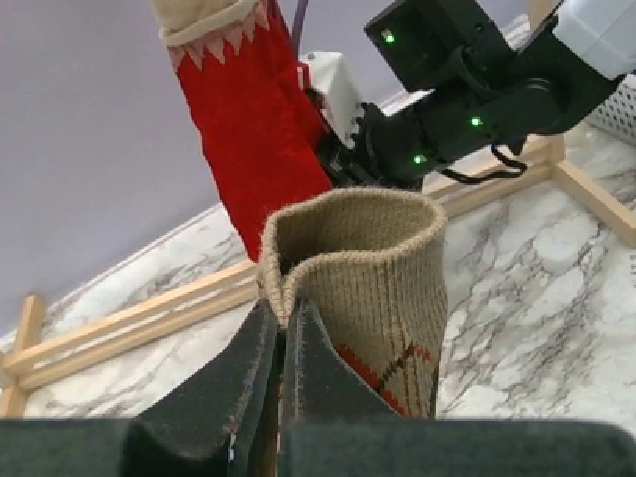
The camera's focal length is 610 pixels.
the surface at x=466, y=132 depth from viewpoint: 438 mm
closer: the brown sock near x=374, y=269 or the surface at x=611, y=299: The brown sock near x=374, y=269
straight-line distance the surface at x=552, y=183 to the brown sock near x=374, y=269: 535 mm
